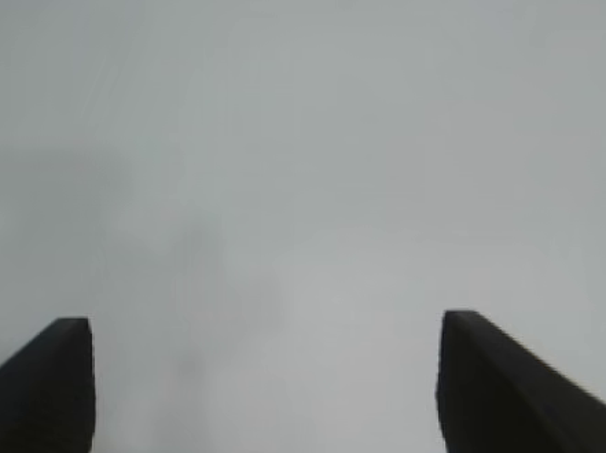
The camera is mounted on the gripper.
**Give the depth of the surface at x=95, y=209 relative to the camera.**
Around 40.8 cm.

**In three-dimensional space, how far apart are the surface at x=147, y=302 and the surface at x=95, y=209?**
Around 7.2 cm, point to point.

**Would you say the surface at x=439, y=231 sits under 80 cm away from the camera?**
yes

